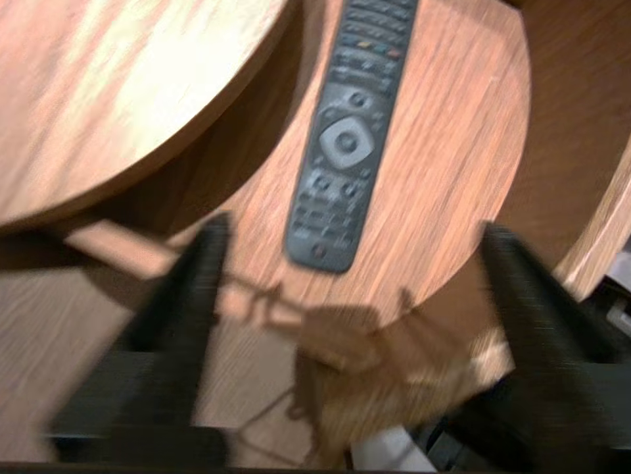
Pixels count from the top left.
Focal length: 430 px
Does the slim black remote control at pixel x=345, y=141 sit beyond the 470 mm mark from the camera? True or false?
False
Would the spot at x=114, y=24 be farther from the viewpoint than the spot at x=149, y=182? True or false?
False
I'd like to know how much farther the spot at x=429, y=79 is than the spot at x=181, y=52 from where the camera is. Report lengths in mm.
Around 103 mm deeper.
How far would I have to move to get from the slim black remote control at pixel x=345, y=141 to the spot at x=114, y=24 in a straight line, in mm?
145 mm
